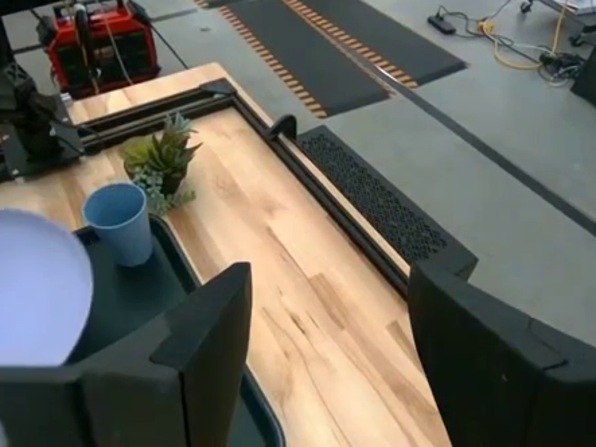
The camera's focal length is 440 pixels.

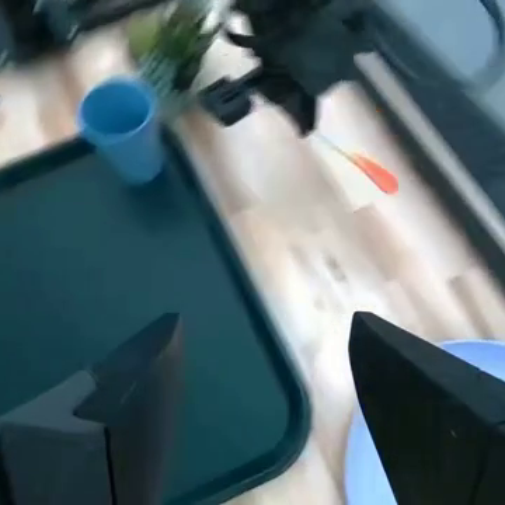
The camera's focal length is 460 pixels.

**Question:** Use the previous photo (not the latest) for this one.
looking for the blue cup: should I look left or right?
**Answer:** left

